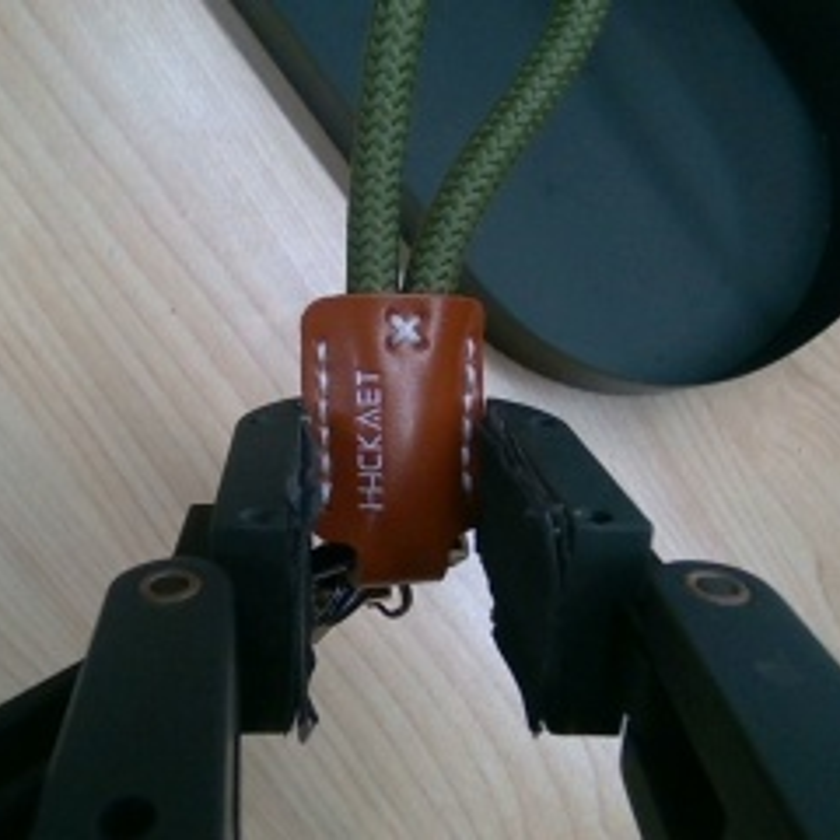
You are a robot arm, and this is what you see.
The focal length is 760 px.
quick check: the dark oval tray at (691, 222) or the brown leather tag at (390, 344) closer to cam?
Pretty sure it's the brown leather tag.
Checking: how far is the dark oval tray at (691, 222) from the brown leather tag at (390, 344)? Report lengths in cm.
About 20.7cm.
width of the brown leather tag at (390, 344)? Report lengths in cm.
Around 1.9cm across.
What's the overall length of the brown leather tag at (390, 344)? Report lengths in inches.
1.4in end to end.
